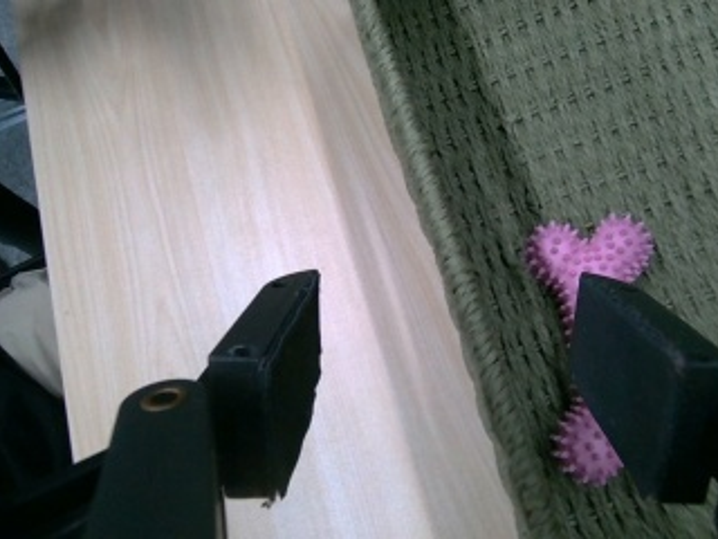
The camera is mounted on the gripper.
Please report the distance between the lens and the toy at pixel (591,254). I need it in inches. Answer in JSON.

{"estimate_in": 8.4}

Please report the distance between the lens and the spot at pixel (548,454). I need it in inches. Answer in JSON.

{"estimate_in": 8.7}

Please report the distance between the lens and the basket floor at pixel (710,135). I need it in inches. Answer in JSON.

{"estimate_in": 9.4}

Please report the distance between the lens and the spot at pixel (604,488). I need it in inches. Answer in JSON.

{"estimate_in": 8.4}

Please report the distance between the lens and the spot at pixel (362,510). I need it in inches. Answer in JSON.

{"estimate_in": 9.5}

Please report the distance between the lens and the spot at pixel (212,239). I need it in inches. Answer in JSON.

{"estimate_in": 11.9}

